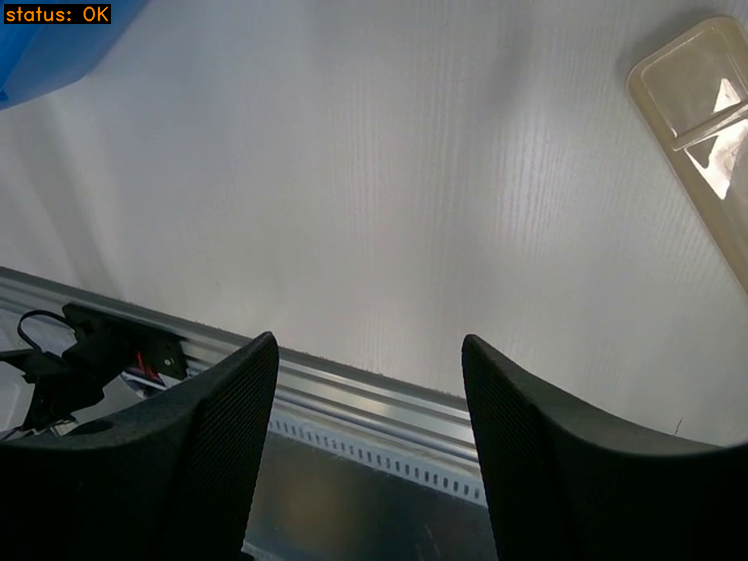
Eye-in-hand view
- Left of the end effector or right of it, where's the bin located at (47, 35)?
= left
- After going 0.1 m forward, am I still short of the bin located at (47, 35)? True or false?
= true
